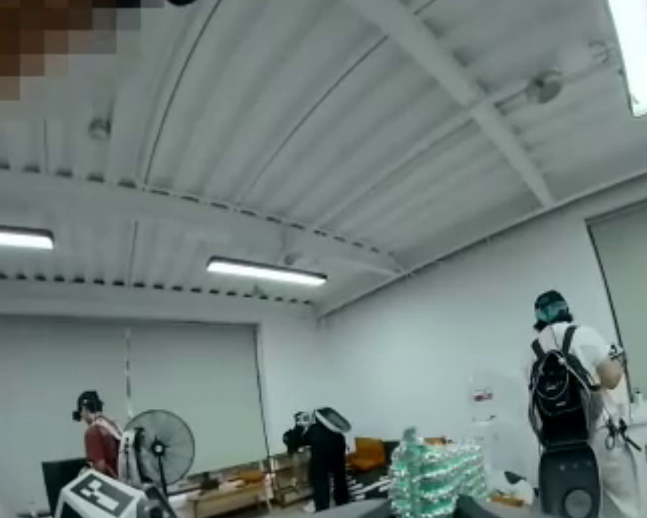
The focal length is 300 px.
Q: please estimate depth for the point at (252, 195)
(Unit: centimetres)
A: 256.3 centimetres from the camera.
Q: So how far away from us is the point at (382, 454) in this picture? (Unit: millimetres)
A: The camera is 3217 millimetres from the point at (382, 454).
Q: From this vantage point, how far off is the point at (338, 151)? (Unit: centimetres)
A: Estimated at 219.1 centimetres.
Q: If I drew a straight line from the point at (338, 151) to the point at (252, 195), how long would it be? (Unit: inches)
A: approx 30.7 inches
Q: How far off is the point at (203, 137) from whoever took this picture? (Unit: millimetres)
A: Estimated at 2009 millimetres.
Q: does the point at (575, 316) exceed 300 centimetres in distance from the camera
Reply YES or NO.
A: NO.
